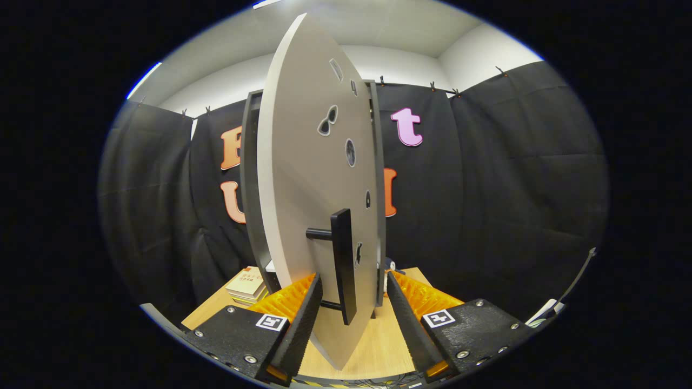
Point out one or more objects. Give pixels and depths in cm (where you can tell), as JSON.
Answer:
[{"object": "black bar handle", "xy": [343, 265]}, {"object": "shoe cabinet", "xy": [250, 178], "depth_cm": 42.1}, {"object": "light wooden tabletop", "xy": [378, 340]}]

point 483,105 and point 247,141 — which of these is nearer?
point 247,141

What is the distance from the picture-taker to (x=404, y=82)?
0.991 metres

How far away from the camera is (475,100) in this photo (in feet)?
2.372

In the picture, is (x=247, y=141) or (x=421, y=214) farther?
(x=421, y=214)

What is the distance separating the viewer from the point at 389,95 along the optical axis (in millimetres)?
968

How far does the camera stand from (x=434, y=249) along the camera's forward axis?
3.516 ft

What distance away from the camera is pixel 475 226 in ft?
3.003

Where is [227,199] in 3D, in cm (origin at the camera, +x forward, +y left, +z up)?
(87.2, 72.8, 1.7)

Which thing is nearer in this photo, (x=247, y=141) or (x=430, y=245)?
(x=247, y=141)

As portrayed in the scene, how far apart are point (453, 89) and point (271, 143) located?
55.40 inches

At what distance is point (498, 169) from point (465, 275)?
836mm

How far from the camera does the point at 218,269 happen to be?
33.84 inches

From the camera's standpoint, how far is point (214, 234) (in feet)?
2.897

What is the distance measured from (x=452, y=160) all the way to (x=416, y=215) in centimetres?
47.3

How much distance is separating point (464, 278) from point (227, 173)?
1749 mm

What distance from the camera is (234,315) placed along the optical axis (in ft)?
0.191

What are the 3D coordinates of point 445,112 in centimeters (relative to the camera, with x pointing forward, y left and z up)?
(93.1, -64.2, 69.7)
